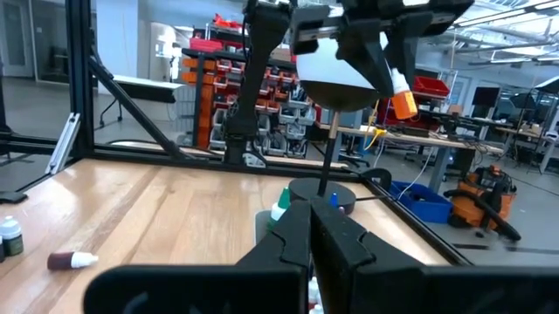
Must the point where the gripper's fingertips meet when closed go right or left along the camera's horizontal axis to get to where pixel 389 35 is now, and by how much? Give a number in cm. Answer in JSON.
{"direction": "right", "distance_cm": 10.6}

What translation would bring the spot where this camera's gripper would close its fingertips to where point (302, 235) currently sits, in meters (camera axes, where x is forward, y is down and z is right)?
(-0.036, 0.001, -0.005)

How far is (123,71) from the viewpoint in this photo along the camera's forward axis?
14.875 ft

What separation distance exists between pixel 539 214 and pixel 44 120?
574.7 cm

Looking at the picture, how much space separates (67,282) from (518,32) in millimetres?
6284

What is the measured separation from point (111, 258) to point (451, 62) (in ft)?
18.435

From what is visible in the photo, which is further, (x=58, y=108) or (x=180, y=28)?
(x=180, y=28)

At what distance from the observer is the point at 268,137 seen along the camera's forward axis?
7.855 feet

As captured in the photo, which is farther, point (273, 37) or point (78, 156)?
point (78, 156)

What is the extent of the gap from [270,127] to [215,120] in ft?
1.510

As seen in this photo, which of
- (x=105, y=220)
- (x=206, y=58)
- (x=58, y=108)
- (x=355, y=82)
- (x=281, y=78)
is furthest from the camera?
(x=58, y=108)

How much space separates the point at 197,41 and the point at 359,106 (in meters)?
2.300

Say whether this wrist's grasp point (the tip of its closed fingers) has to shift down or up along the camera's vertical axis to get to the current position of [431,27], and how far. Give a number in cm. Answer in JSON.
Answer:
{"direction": "up", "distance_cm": 16.3}

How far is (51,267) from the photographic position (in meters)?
0.321

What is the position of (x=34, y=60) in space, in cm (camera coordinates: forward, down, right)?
(453.3, -157.6, -398.9)

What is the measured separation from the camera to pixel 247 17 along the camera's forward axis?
53.2 centimetres

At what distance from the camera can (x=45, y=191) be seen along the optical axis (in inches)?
19.66

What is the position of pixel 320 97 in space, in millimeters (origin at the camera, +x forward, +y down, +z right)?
(551, -118, 77)

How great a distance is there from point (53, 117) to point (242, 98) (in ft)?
12.179

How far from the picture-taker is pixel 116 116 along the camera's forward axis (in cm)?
399.1

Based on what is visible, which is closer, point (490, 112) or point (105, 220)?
point (105, 220)

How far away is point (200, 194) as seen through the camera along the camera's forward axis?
1.896ft

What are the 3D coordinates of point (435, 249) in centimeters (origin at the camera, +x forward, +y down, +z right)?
(50.3, 16.6, 27.8)

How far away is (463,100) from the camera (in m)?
4.861

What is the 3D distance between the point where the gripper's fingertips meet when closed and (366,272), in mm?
55

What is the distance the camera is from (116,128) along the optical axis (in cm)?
358.6

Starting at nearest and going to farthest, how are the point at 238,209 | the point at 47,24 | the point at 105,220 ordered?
the point at 105,220, the point at 238,209, the point at 47,24
